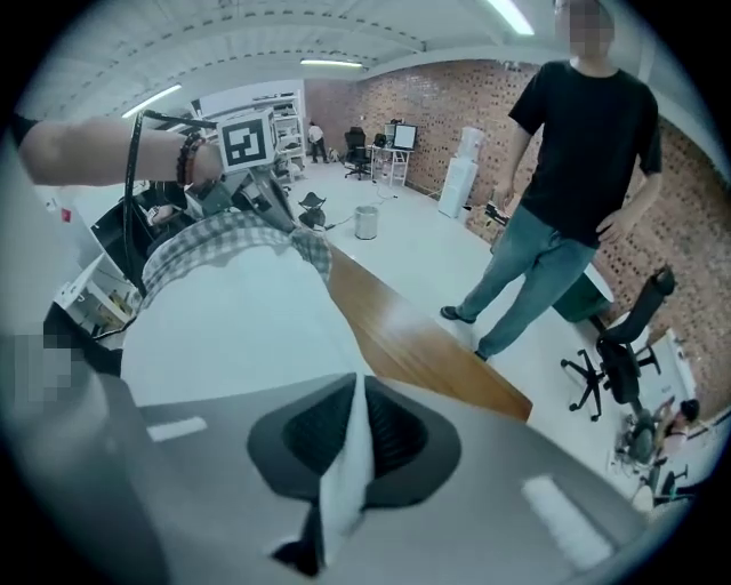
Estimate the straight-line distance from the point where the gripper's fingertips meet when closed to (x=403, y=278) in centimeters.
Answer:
143.0

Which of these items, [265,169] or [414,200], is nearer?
[265,169]

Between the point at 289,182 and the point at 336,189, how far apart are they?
115.0cm

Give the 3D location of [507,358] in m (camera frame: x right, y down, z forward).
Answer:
(1.036, 0.515, 1.003)

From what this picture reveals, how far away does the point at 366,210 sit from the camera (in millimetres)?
1800

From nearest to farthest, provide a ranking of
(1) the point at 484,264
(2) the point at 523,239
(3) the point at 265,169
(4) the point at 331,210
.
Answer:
(3) the point at 265,169 < (2) the point at 523,239 < (1) the point at 484,264 < (4) the point at 331,210

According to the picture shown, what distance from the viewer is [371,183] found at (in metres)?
3.150

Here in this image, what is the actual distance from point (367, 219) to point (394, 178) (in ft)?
6.646

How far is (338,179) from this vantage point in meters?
3.260

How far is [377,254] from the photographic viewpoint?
5.561 feet

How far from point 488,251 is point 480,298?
4.302 feet

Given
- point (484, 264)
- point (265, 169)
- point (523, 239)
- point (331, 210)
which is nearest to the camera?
point (265, 169)

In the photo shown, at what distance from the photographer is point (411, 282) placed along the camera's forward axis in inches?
57.39

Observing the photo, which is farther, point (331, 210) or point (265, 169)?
point (331, 210)

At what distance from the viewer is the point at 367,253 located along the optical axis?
67.09 inches

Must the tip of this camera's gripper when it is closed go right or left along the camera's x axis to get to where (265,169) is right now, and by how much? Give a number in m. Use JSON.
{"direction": "left", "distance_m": 0.135}

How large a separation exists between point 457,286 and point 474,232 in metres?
1.185

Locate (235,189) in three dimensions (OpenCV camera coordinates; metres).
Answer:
(-0.170, -0.130, 0.179)

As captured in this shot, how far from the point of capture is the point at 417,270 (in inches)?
61.78

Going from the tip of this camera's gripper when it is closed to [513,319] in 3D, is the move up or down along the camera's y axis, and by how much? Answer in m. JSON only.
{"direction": "down", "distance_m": 0.112}

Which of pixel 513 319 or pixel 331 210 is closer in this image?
pixel 513 319

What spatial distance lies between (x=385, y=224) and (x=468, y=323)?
1.490 meters

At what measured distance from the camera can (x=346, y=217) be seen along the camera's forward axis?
2.169 meters

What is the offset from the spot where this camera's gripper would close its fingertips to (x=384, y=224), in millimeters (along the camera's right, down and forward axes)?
(245, -839, 1981)

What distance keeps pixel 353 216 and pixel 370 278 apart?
6.572 ft

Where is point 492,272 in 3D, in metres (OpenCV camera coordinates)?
(0.674, -0.080, 0.796)

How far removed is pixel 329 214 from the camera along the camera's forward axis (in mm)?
2226
